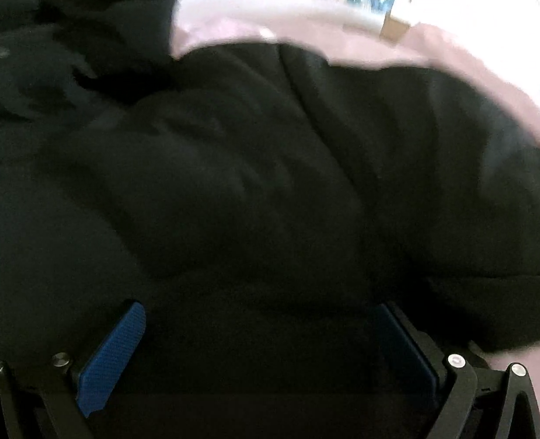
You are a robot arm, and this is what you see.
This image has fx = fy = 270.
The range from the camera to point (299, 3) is 32.1 centimeters.
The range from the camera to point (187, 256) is 11.7 centimeters.
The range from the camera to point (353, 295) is 11.7 centimeters.
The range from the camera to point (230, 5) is 29.5 centimeters.
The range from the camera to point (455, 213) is 10.9 centimeters.
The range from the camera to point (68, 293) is 9.0 centimeters.
